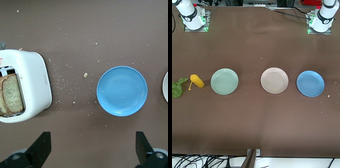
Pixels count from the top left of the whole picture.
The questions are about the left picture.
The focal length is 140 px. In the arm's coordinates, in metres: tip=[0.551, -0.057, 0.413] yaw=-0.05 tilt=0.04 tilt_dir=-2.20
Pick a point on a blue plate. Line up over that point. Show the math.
Blue plate: at (122, 91)
Where the gripper would land: (102, 83)
Offset right in the picture ≈ 0.078 m
Offset up in the picture ≈ -0.032 m
Picture right, in the arm's axes = (cos(yaw), sin(yaw)) = (cos(-0.05), sin(-0.05)) = (0.999, -0.050)
Picture up, in the arm's axes = (-sin(yaw), cos(yaw)) = (0.050, 0.999)
Move = offset right × picture right + offset up × picture up = 0.078 × (0.999, -0.050) + (-0.032) × (0.050, 0.999) = (0.076, -0.036) m
Target = tip + move = (0.551, -0.057) + (0.076, -0.036) = (0.627, -0.093) m
Distance to move = √(0.076² + (-0.036)²) = 0.084 m
Lined up to begin with (within 0.02 m)? 0.084 ≥ 0.02, so no
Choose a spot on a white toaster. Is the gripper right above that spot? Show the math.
White toaster: at (32, 82)
Where the gripper would land: (102, 83)
Offset right in the picture ≈ -0.212 m
Offset up in the picture ≈ 0.023 m
Picture right, in the arm's axes = (cos(yaw), sin(yaw)) = (cos(-0.05), sin(-0.05)) = (0.999, -0.050)
Picture up, in the arm's axes = (-sin(yaw), cos(yaw)) = (0.050, 0.999)
Move = offset right × picture right + offset up × picture up = -0.212 × (0.999, -0.050) + 0.023 × (0.050, 0.999) = (-0.211, 0.034) m
Target = tip + move = (0.551, -0.057) + (-0.211, 0.034) = (0.340, -0.023) m
Distance to move = √((-0.211)² + 0.034²) = 0.214 m
Lined up (within 0.02 m)? 0.214 ≥ 0.02, so no
